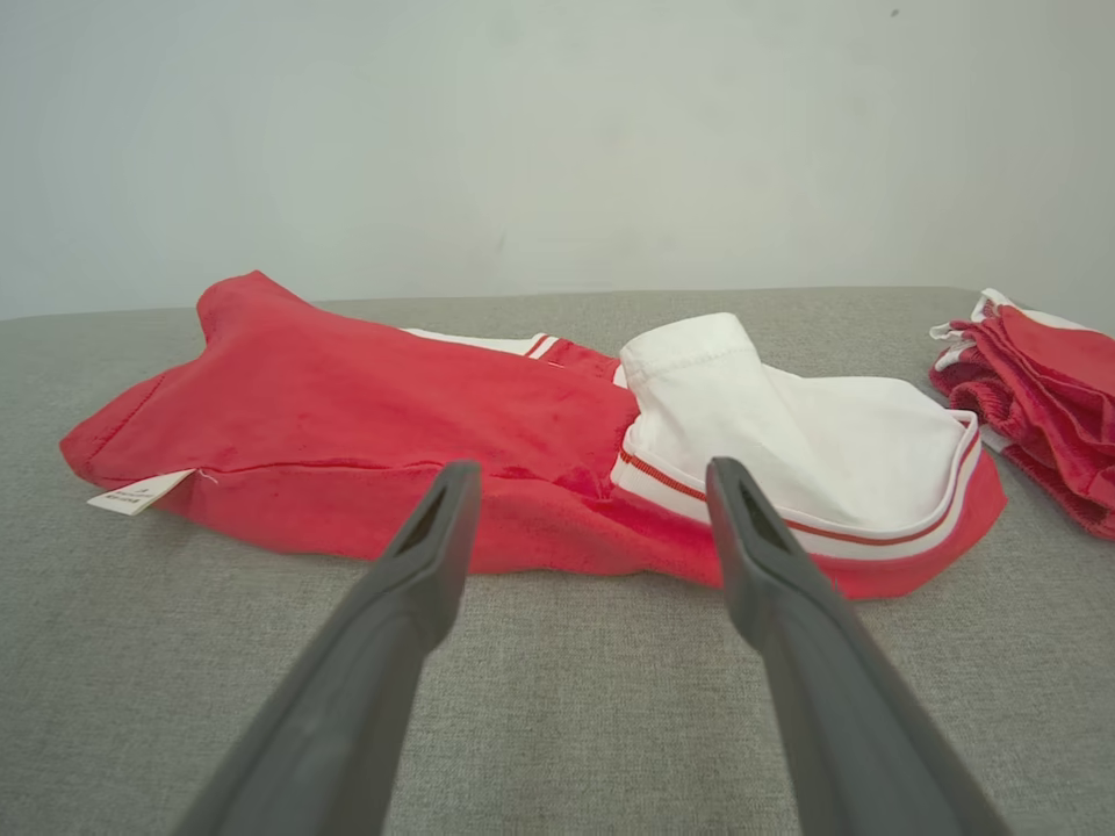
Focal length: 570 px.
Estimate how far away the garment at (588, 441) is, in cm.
26.2
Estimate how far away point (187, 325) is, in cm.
43.0
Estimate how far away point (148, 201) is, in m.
0.590
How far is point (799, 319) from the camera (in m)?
0.405
